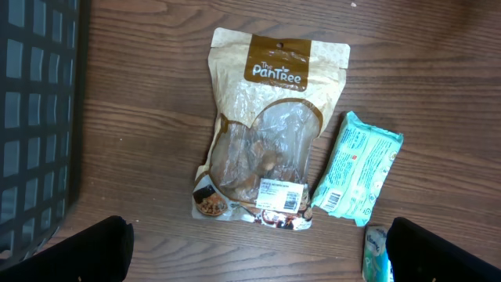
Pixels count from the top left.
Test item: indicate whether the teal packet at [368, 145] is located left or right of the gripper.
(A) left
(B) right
B
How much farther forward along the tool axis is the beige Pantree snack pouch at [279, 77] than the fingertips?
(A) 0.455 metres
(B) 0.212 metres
B
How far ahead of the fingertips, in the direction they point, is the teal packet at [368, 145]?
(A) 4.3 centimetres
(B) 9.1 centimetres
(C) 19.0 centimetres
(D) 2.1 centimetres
C
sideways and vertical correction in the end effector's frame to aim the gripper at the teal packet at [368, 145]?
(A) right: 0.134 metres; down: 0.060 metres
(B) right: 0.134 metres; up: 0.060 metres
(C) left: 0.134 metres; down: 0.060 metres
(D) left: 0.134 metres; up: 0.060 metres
A
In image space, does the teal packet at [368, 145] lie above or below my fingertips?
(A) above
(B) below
A
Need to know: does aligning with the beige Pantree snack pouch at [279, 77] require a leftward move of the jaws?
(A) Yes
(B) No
B
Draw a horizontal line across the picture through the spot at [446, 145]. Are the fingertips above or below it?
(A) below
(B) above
A
